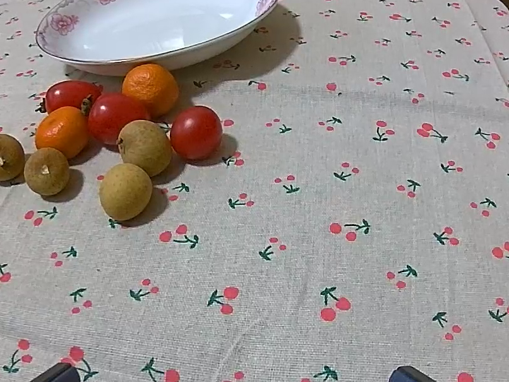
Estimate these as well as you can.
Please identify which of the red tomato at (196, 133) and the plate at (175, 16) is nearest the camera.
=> red tomato
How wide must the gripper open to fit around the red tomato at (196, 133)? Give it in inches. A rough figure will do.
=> 1
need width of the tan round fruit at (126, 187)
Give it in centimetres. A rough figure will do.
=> 3
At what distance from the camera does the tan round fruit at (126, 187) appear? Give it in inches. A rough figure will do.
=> 9
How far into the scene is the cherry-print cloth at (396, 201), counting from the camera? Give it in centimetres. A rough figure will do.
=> 23
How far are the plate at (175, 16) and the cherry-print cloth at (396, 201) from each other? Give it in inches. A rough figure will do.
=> 10
